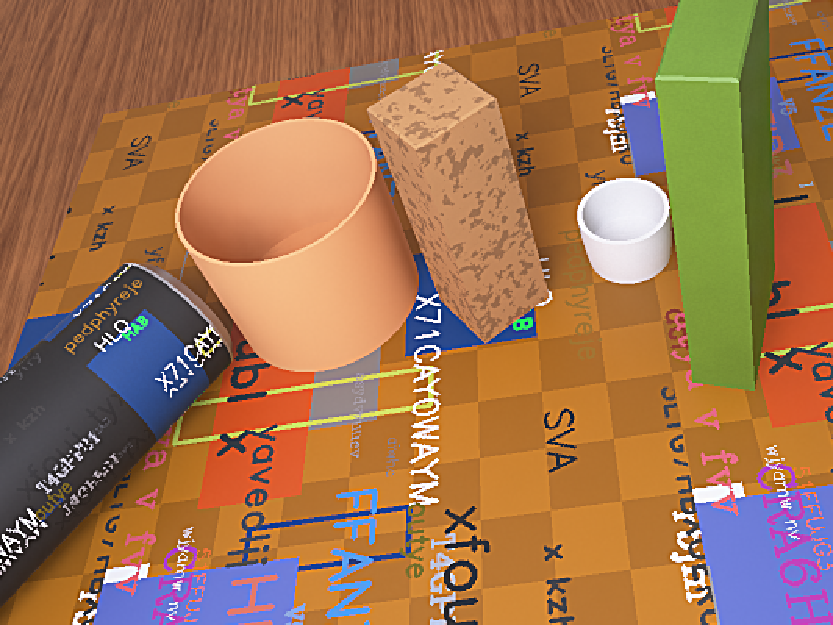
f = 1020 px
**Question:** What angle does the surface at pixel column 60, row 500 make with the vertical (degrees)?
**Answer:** 7°

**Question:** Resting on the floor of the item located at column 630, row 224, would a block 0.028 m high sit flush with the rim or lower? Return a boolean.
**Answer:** false

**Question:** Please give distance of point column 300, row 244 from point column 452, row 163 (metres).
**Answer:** 0.124 m

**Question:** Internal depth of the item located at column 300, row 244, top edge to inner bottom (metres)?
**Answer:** 0.053 m

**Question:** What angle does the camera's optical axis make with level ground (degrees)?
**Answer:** 48°

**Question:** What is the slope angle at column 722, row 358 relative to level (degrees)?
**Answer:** 90°

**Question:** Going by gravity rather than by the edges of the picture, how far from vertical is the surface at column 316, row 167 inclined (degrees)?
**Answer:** 1°

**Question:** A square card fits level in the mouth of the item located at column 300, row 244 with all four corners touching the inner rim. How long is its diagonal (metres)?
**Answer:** 0.071 m

